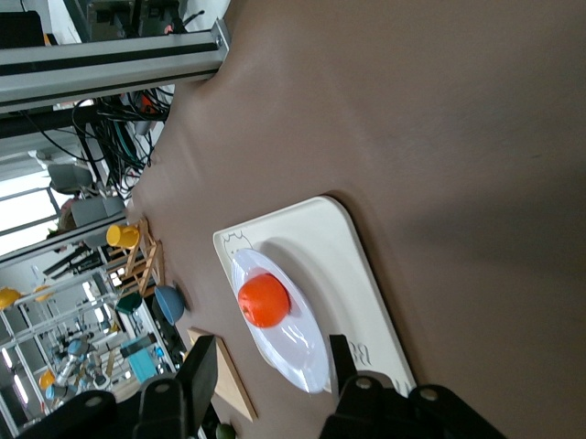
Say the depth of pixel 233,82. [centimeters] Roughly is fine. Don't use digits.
forty-three centimetres
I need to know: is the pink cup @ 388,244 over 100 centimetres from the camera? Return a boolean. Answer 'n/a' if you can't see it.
n/a
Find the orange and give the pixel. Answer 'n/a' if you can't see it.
264,300
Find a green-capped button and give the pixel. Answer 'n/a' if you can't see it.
n/a
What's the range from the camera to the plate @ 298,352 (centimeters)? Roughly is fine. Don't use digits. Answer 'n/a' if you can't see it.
fifty-six centimetres
